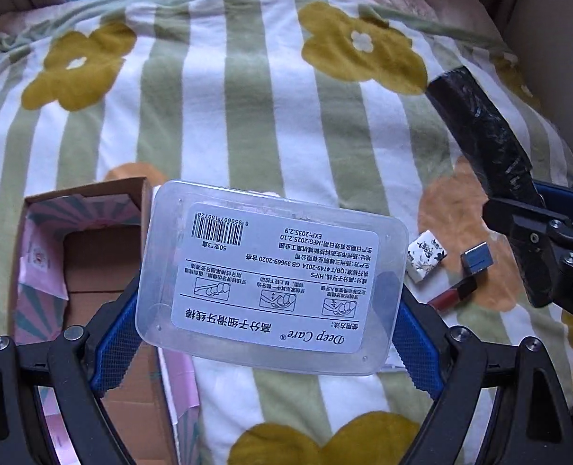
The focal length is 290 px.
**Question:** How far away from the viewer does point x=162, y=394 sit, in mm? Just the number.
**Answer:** 195

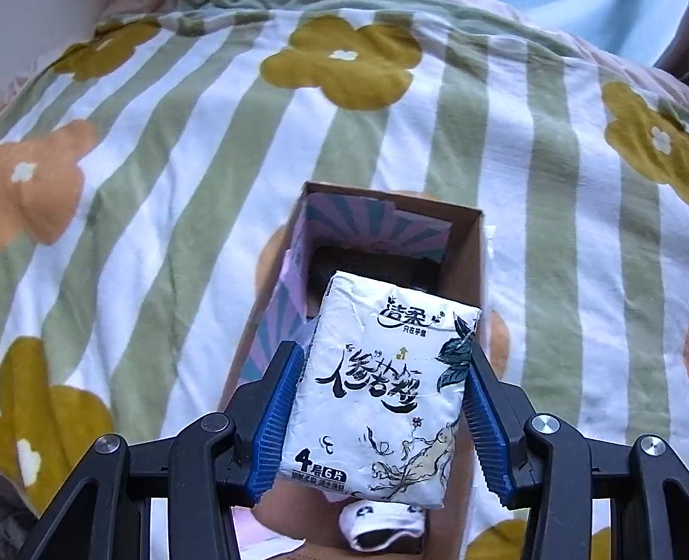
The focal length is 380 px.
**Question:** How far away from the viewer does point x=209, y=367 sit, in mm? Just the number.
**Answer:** 346

